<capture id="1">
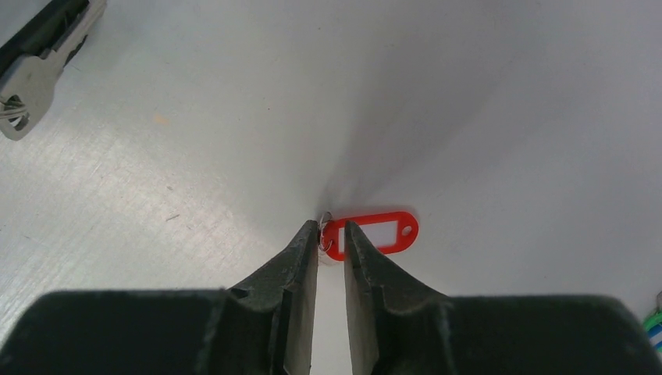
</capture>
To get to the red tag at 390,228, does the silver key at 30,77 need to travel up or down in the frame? down
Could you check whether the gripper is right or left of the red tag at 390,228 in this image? left
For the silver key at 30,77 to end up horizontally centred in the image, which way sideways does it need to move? right
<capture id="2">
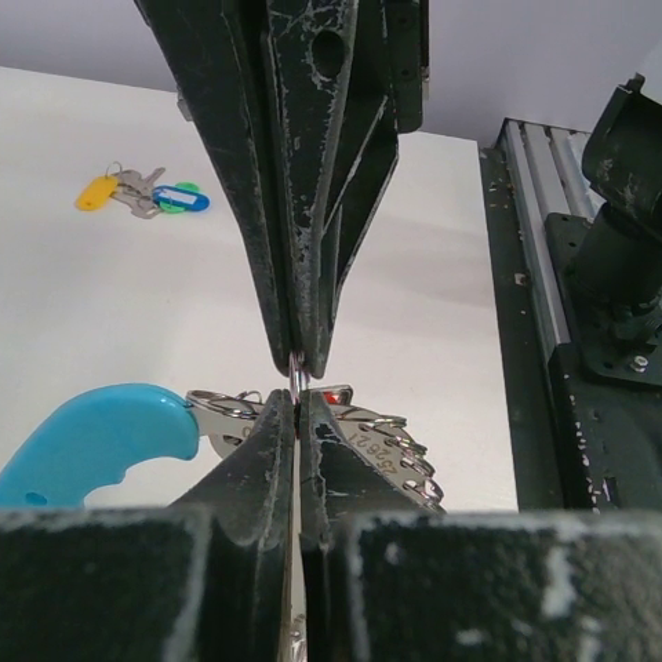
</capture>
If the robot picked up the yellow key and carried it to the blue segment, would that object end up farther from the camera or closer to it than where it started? closer
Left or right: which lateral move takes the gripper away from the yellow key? right
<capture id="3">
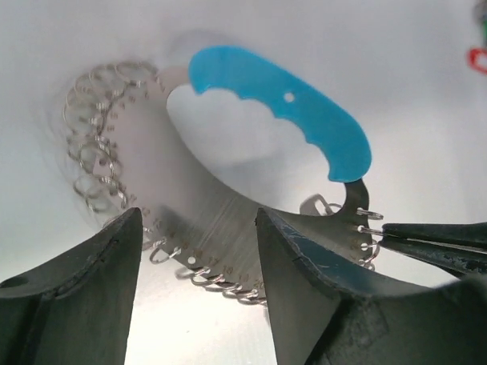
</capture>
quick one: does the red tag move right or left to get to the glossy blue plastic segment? left
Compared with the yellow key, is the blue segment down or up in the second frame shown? down
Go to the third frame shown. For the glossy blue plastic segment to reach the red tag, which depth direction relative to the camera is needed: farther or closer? farther
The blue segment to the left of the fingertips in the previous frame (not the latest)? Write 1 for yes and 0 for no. 1
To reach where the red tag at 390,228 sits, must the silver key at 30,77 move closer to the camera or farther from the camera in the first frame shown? farther
